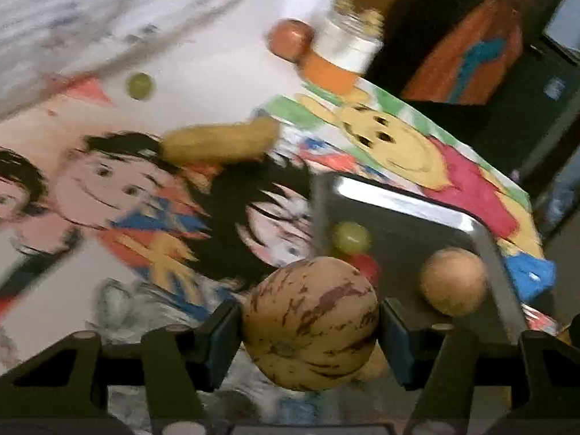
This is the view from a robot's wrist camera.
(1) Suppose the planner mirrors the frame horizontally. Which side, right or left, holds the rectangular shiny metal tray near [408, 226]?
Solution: Left.
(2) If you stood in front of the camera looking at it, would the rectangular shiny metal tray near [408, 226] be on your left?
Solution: Yes.
